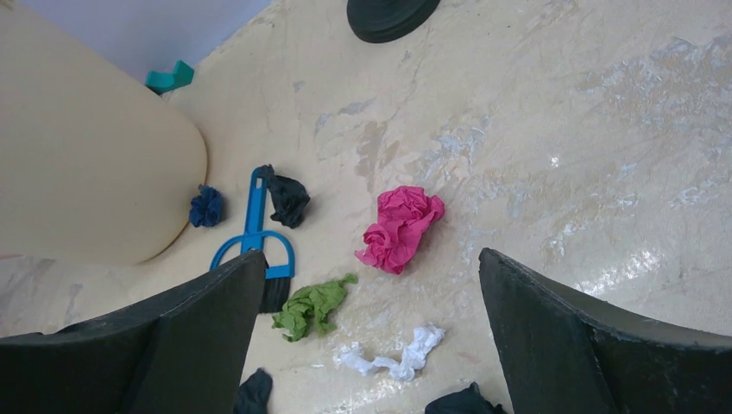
What distance is the pink scrap from the camera at? A rough figure will do.
Approx. 279 millimeters.
how long is the pink scrap actually, not in the image
A rough figure will do.
Approx. 71 millimeters.
